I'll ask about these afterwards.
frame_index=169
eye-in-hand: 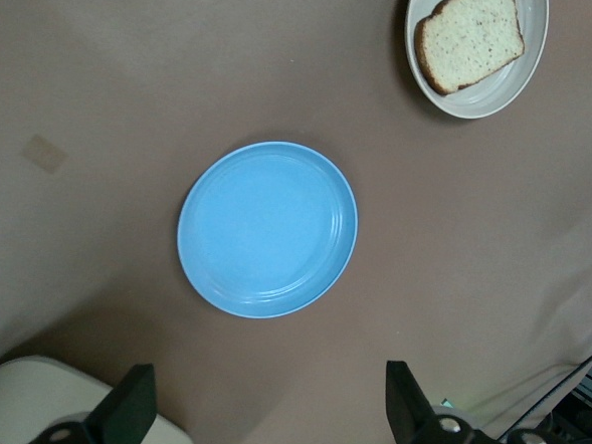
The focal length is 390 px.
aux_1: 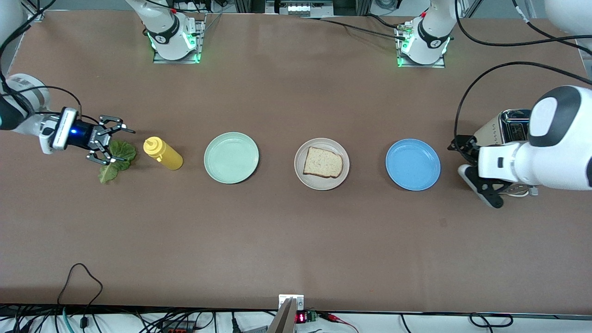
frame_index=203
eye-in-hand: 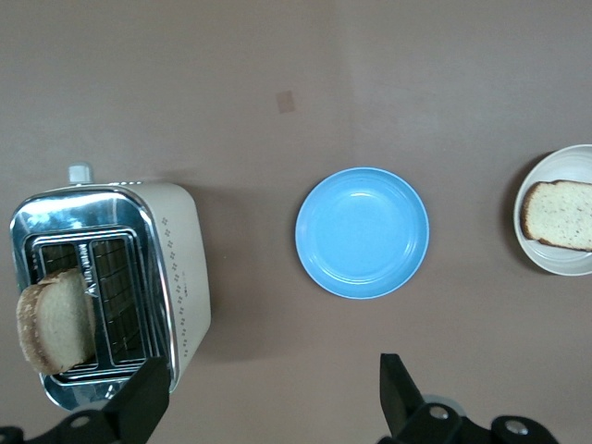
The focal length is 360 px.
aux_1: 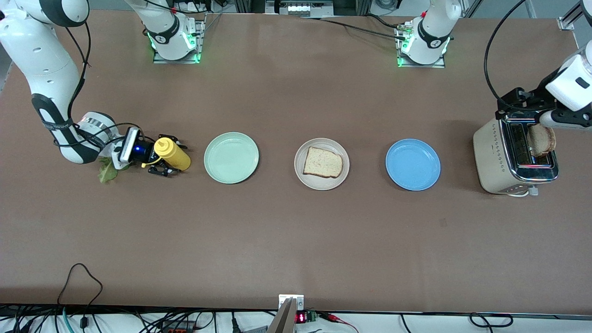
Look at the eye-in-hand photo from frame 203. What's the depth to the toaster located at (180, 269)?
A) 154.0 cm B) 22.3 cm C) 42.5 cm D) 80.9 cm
C

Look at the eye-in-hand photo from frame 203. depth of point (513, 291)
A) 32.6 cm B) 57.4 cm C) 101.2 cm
B

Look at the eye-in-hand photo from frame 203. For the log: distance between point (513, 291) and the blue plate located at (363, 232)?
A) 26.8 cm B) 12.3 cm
A

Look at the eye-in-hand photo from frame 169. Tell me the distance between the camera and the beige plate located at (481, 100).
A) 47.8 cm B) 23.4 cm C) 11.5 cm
A

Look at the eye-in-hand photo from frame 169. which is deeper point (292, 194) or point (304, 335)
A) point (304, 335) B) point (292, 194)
A

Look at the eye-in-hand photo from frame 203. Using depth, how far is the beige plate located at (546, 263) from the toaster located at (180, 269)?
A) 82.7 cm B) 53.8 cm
B

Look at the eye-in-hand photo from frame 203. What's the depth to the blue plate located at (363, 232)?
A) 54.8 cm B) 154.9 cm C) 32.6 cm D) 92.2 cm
A

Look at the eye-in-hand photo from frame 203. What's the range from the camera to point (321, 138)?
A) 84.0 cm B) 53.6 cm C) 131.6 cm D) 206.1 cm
B

